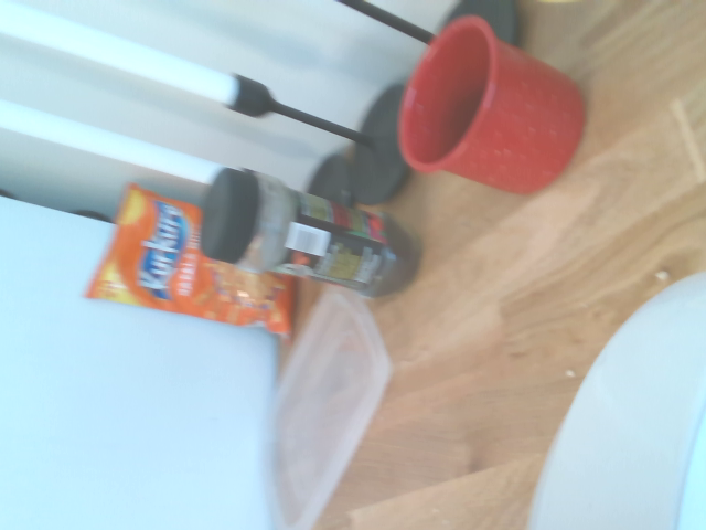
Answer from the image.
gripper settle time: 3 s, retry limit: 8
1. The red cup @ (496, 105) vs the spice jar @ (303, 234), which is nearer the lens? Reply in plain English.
The red cup, by the look of it.
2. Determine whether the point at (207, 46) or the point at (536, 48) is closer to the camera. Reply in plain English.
Closer: the point at (536, 48)
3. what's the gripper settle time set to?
The gripper settle time is set to 3 s.
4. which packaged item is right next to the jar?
the Kurkure snack bag
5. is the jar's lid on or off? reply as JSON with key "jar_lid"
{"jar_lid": "on"}
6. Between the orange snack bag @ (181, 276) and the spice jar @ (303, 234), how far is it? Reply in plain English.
The distance is about 10.2 inches.
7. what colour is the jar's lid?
The jar's lid is black.
